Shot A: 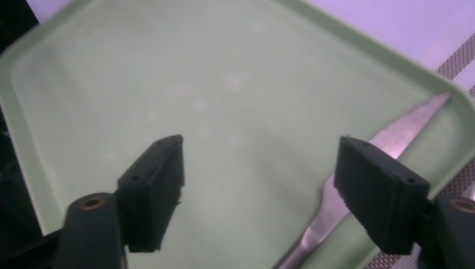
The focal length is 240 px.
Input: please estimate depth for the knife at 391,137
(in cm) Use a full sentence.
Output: In camera coordinates, the knife at 391,137 has a depth of 15.2 cm.
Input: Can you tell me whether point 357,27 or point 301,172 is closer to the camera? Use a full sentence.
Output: Of point 357,27 and point 301,172, the one in front from the camera's view is point 301,172.
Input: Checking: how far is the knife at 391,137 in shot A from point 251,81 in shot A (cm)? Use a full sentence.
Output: The estimated distance from point 251,81 in shot A to the knife at 391,137 in shot A is 10.6 cm.
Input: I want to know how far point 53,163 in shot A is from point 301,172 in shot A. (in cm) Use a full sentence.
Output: A straight line from point 53,163 in shot A to point 301,172 in shot A would be 20.9 cm long.
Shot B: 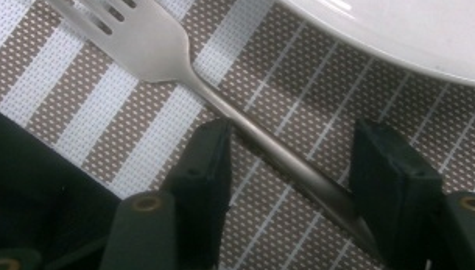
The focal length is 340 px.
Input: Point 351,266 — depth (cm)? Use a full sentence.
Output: Point 351,266 appears at a camera distance of 11.1 cm.
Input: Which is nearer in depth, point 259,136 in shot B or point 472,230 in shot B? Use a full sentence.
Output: Looking at point 259,136 in shot B and point 472,230 in shot B, the camera sits closer to point 472,230 in shot B.
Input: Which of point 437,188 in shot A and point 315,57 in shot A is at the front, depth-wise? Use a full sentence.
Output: Out of point 437,188 in shot A and point 315,57 in shot A, closest to the camera is point 437,188 in shot A.
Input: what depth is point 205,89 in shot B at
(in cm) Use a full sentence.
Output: The depth of point 205,89 in shot B is 11.3 cm.
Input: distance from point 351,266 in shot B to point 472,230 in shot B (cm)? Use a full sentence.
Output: The actual distance between point 351,266 in shot B and point 472,230 in shot B is close to 6.1 cm.
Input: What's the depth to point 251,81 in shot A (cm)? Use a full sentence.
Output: Point 251,81 in shot A is at a depth of 19.6 cm.
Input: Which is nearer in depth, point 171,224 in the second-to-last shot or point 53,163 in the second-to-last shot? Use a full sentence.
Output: For point 171,224 in the second-to-last shot versus point 53,163 in the second-to-last shot, closer to the camera is point 171,224 in the second-to-last shot.
